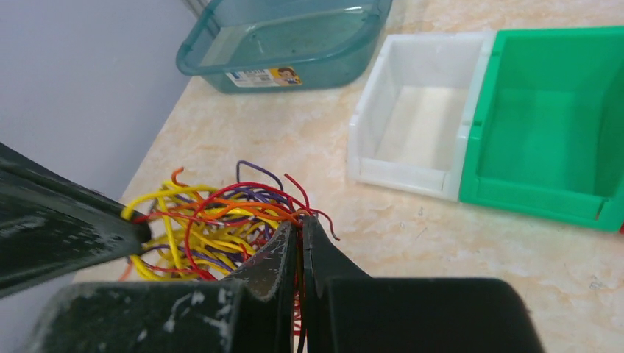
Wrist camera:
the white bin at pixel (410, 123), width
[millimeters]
119
